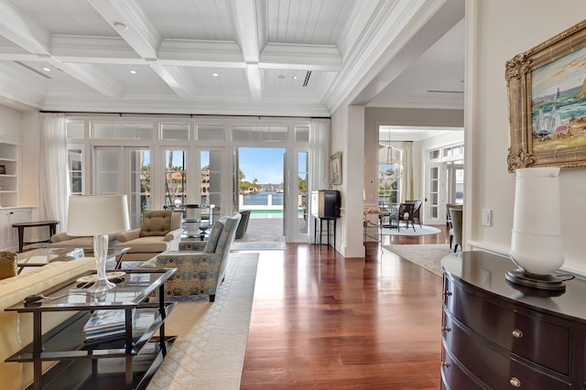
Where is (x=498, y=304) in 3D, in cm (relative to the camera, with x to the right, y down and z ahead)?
(76, 40, 108)

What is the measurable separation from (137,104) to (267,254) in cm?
443

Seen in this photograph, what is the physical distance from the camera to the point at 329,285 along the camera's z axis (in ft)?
13.1

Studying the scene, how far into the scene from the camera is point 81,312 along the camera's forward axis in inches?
90.3

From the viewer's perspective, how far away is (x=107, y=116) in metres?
6.58

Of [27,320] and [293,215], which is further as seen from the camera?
[293,215]

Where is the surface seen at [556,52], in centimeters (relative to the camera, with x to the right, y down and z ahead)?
(128, -69, 142)

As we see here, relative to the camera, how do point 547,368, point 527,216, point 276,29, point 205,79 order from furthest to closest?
point 205,79
point 276,29
point 527,216
point 547,368

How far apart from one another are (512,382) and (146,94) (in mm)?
7283

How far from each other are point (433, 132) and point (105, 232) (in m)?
10.7

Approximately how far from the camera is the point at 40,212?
6.36m

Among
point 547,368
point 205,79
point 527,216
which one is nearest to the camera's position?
point 547,368

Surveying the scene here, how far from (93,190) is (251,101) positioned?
414 centimetres

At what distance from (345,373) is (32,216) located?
293 inches

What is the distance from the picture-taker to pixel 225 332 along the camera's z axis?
2.68 meters

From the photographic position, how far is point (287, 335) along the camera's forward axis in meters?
2.65

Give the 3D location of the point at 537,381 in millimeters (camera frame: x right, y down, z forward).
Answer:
(799, 608, 953)

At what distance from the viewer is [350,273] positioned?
4.54 meters

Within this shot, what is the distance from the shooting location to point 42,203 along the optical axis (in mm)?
6355

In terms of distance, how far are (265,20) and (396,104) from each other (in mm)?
3661

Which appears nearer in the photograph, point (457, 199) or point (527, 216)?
point (527, 216)

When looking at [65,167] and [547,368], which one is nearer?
[547,368]

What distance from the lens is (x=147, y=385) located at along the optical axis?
196cm
